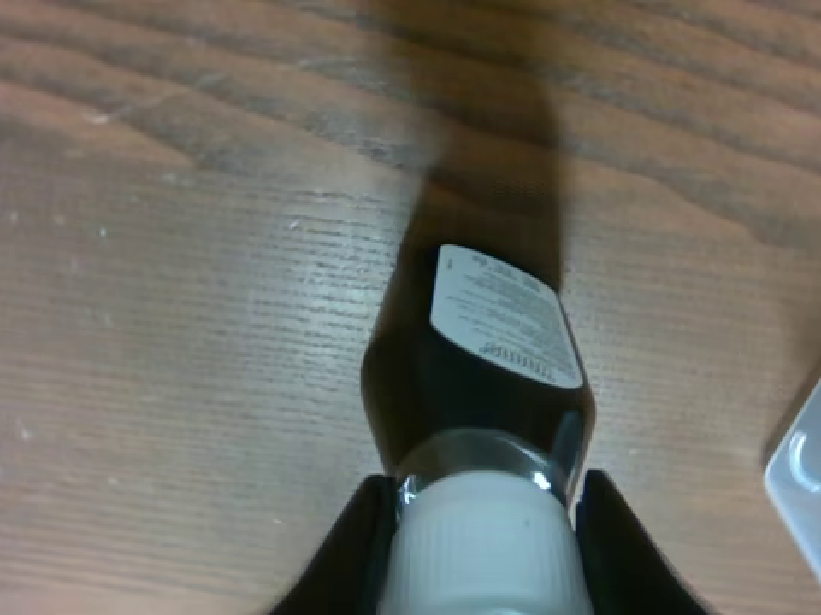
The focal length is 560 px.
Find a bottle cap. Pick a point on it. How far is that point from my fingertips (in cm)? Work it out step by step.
Where the fingertips would meet: pixel (463, 505), depth ≈ 9.5 cm
Bottle cap: pixel (486, 552), depth ≈ 7.1 cm
Ahead = object depth − fingertip depth = 7.1 − 9.5 = -2.4 cm
Right of the fingertips ≈ 0.3 cm
Down from the fingertips ≈ -0.2 cm
Total distance = √(ahead² + right² + down²) = √((-2.4)² + 0.3² + (-0.2)²) = 2.4 cm
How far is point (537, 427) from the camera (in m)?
0.10
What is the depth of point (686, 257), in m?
0.17
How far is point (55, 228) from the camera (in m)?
0.16
